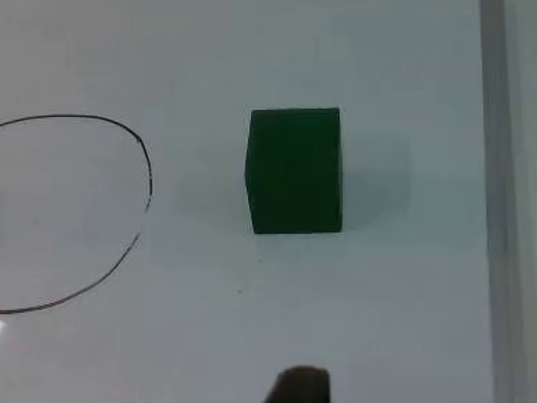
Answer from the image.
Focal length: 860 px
the green cube width across (cm)	5
the green cube camera distance (cm)	44
